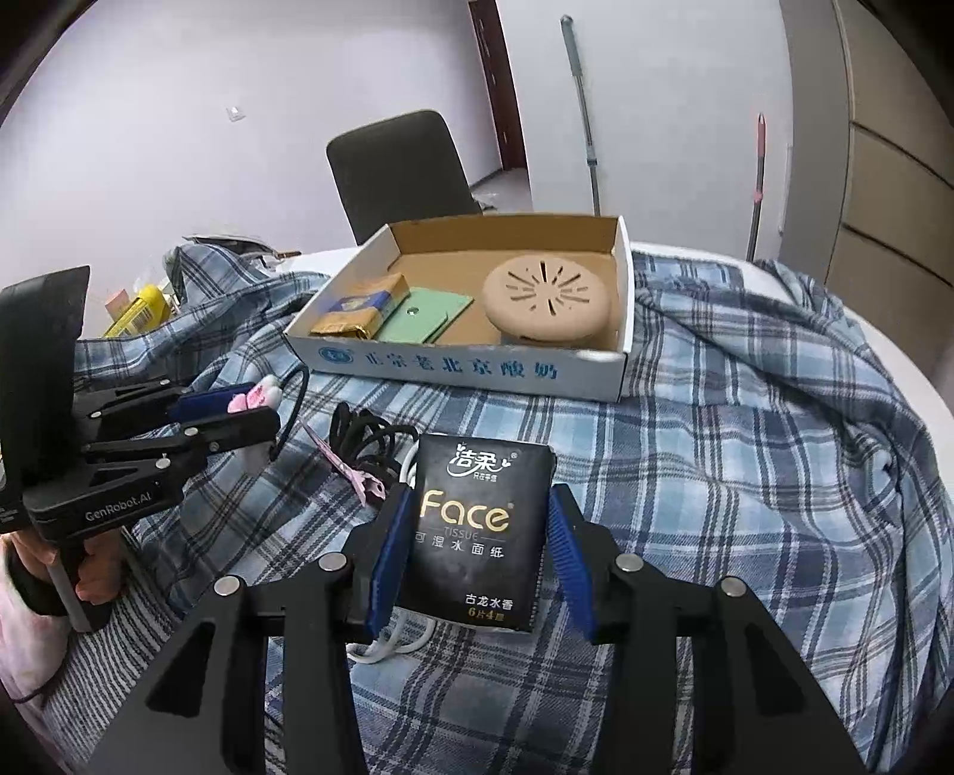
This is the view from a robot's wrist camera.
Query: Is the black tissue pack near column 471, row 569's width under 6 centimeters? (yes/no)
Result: Yes.
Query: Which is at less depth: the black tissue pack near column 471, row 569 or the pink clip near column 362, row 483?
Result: black tissue pack
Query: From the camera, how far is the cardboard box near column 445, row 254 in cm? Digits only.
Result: 35.8
